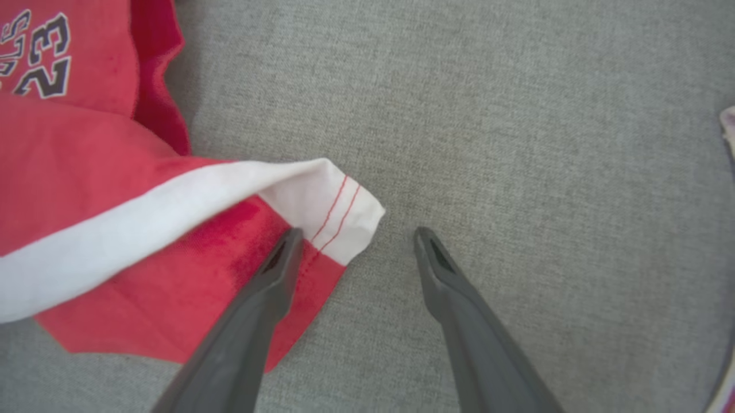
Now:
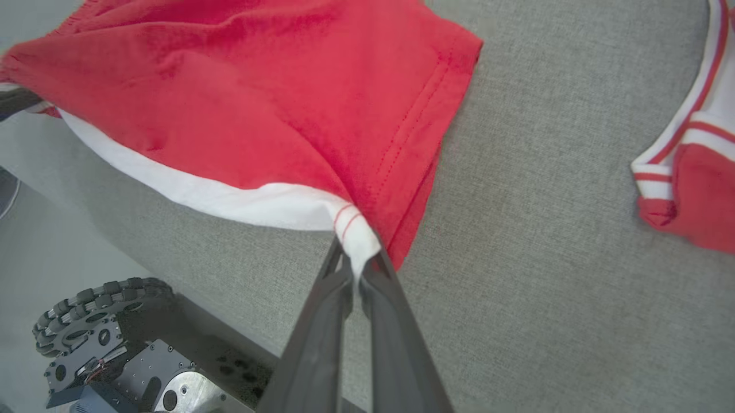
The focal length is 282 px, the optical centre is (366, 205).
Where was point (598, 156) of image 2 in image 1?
out of view
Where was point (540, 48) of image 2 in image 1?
[515, 330]
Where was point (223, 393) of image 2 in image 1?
out of view
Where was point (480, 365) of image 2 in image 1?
out of view
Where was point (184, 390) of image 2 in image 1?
out of view
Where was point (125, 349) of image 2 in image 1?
out of view
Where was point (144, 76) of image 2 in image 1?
out of view
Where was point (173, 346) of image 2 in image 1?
out of view
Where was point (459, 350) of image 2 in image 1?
out of view
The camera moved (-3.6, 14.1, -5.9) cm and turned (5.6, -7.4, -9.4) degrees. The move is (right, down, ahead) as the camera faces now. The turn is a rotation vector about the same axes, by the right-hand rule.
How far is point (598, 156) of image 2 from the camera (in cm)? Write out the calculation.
Same point in image 1: out of view, so can't triangulate
Depth by eye ≈ 12.8 cm
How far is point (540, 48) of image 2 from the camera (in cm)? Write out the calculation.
Same point in image 1: (515, 330)
Lens distortion: small
Corrected for the turn = (515, 330) rotated by (-5.6, 7.4, 9.4) degrees = (547, 406)
Shift in y = 406 - 48 = 358 px
Pixels from centre = 406 - 205 = 201 px
Depth = (focal length · move down - pixels from centre · move ahead) / shift = (282 · 14.1 - 201 · (-5.9)) / 358 = (3976.2 - (-1185.9)) / 358 = 5162.1 / 358 = 14.4 cm
